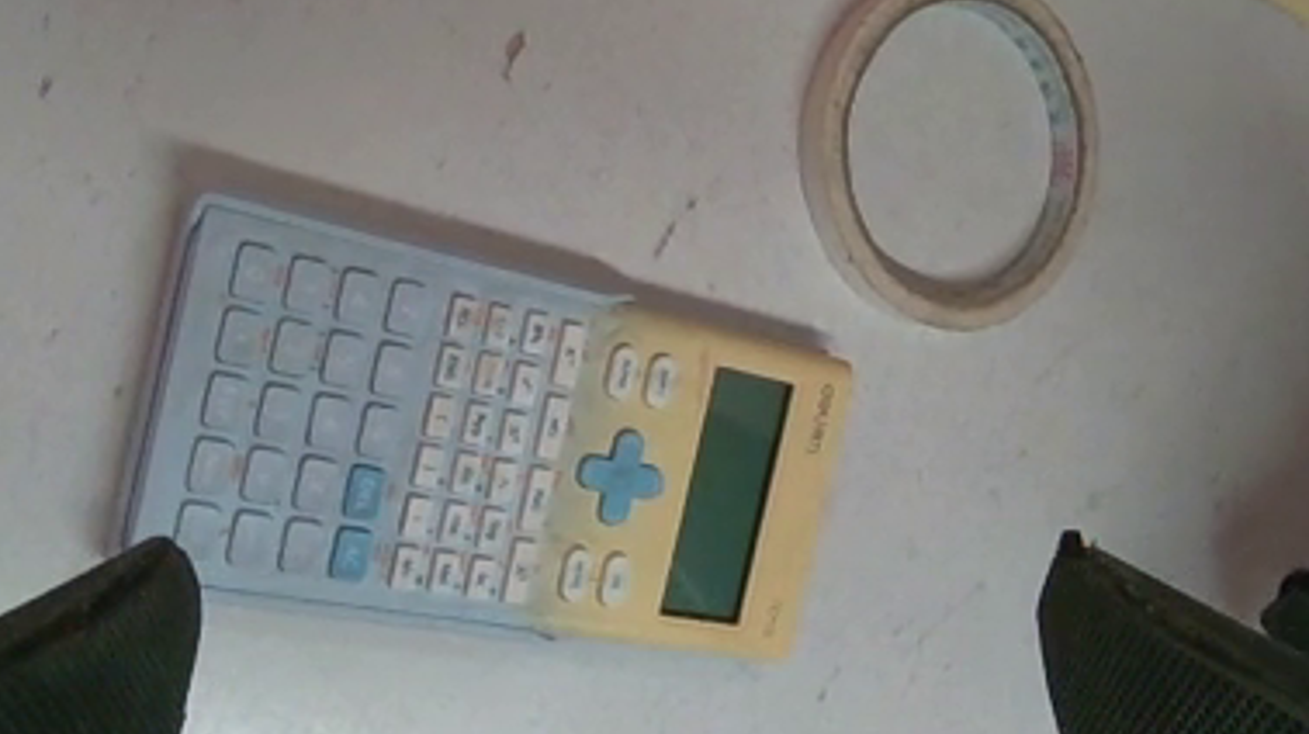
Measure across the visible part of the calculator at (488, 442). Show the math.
True span ≈ 7.6 cm
Edges: (446, 620), (529, 273)
Span in pixels = sqrt((529 - 446)^2 + (620 - 273)^2) = 357 px
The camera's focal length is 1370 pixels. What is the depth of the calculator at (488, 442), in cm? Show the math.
Distance = focal length * true span / span in pixels = 1370 * 7.6 / 357 = 29.2 cm
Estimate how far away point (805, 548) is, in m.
0.336
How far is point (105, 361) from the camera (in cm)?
26.9
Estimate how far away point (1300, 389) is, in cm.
43.7
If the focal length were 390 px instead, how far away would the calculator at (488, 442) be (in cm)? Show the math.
Distance = focal length * true span / span in pixels = 390 * 7.6 / 357 = 8.3 cm
